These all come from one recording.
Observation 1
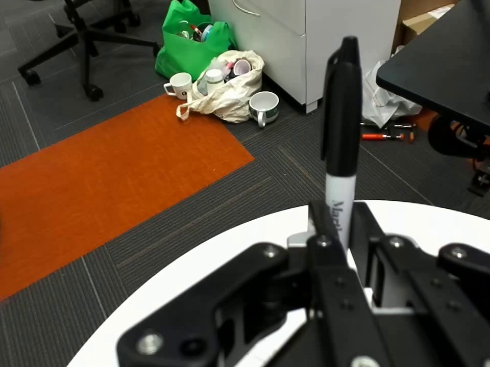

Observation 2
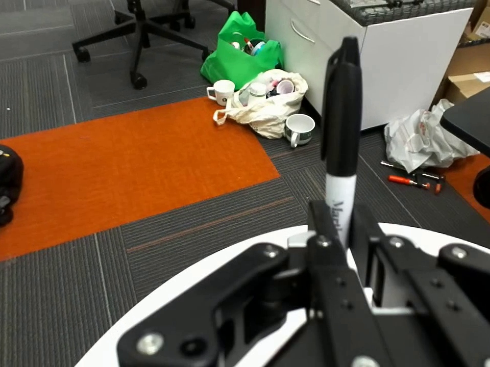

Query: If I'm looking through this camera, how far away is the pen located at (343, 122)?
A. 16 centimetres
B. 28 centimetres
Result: A
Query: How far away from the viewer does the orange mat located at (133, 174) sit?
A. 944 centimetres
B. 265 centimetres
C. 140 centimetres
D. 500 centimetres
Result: C
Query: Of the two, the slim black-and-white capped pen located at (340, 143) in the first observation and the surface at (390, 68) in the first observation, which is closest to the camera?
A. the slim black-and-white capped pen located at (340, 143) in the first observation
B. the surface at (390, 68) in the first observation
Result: A
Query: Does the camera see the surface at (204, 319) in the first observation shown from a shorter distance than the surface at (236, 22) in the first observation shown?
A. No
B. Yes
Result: B
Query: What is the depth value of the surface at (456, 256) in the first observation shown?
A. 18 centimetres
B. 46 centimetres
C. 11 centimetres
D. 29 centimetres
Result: C
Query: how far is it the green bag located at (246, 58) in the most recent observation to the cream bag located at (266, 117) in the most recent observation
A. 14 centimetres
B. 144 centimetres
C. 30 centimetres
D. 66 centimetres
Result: C
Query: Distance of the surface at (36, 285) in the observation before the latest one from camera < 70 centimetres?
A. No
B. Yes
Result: A
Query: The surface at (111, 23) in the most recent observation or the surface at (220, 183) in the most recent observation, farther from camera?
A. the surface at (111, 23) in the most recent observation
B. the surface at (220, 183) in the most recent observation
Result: A
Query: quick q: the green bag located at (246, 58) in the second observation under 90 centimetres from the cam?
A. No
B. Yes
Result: A
